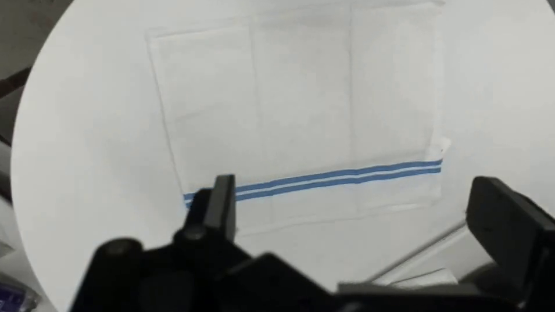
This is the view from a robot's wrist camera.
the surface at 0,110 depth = 129 cm
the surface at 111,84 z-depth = 58 cm
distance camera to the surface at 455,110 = 65 cm
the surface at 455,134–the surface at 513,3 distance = 20 cm
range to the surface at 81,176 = 62 cm
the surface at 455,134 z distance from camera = 67 cm
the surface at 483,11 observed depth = 60 cm
